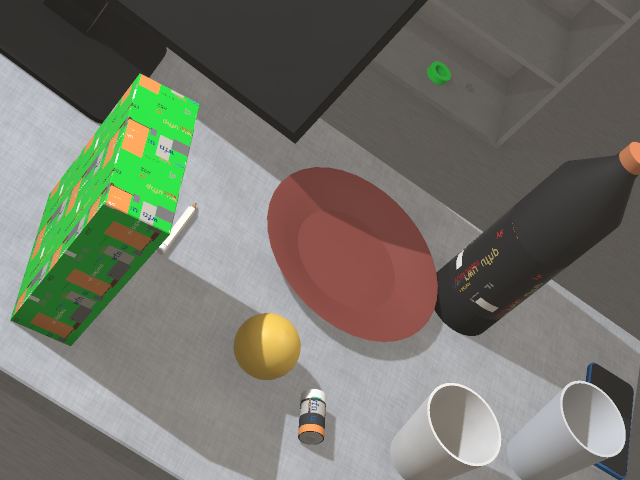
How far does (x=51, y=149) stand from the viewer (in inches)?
57.92

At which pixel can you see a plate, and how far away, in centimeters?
(352, 254), 162.3 centimeters

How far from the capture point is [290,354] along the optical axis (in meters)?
1.420

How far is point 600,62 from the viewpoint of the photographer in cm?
376.3

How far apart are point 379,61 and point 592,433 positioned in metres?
1.765

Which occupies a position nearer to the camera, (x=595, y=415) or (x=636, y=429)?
(x=595, y=415)

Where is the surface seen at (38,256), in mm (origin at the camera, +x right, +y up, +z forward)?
(-261, -15, 1347)

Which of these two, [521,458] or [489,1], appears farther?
[489,1]

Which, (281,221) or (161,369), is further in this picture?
(281,221)

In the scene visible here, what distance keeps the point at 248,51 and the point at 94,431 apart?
42.8cm

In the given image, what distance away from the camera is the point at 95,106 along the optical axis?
1.522m

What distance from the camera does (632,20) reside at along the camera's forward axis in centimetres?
300.2

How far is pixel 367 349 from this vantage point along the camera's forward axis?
1.564 metres

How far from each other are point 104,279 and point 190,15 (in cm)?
35.0

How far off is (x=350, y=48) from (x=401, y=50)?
186.4cm

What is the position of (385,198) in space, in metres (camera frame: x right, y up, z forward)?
(0.076, 0.048, 1.682)

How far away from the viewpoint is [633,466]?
299.6cm

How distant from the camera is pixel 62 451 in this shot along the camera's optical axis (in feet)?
7.481

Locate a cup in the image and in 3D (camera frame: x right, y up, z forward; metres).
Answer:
(456, 431), at (0.143, -0.200, 1.516)
